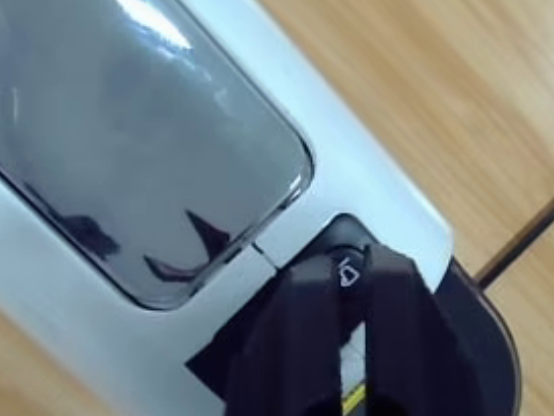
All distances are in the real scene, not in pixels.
What distance separates pixel 382,88 from pixel 350,214? Roughly is fine. Reply in plain English.

Looks like 252 mm.

What distance separates pixel 350,214 from the camera? Roughly is fine. Reply in plain English.

Its depth is about 134 mm.

Pixel 122,159: less than 87 mm from camera?

no

